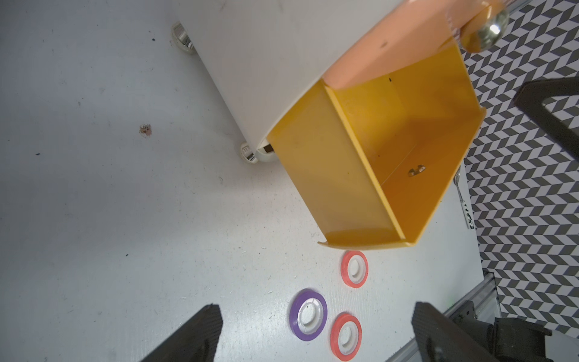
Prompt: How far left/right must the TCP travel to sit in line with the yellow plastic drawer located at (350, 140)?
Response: 22 millimetres right

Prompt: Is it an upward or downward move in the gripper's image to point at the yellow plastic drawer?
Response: up

